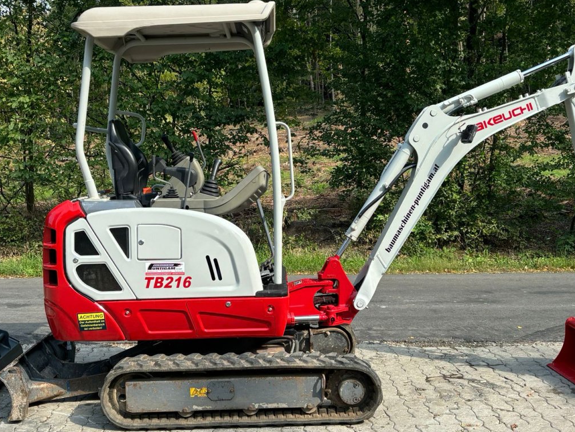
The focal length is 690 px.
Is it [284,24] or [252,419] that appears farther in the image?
[284,24]

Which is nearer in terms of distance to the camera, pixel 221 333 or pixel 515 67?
pixel 221 333

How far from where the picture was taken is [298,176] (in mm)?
14914

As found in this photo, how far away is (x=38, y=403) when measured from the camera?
5390mm

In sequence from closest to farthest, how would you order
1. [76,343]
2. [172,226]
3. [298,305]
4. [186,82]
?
[172,226] → [298,305] → [76,343] → [186,82]

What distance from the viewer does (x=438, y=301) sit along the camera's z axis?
9.12 m

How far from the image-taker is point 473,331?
7631 millimetres

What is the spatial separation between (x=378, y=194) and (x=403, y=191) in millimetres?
209

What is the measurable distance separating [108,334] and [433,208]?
998 cm

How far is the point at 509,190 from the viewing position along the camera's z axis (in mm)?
14258

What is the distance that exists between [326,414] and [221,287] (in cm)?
121

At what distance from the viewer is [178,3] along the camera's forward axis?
13979 mm

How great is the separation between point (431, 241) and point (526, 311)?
5.30 meters

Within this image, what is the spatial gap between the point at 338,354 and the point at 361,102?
29.4 ft

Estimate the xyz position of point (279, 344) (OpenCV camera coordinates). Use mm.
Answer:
(-60, 1004, 5411)

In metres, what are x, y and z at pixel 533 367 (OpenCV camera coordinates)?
(2.26, 1.39, 6.34)

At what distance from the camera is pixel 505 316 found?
8310 millimetres

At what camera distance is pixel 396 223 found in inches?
222

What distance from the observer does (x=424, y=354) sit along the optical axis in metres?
6.80

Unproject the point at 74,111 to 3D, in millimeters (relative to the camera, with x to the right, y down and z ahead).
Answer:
(-4333, -2119, 14137)

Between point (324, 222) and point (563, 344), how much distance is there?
921 cm

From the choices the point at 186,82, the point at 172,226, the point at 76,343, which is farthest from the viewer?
the point at 186,82

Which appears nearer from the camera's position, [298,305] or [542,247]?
[298,305]
